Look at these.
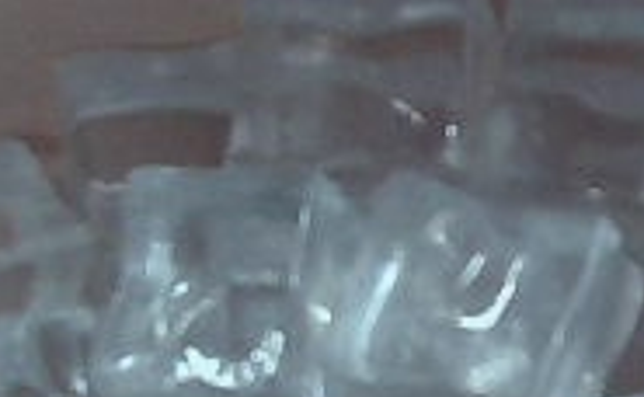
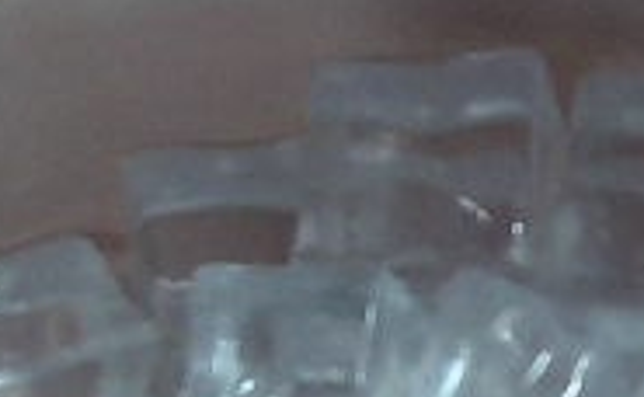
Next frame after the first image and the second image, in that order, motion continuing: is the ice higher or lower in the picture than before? lower
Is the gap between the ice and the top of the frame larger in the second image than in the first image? yes
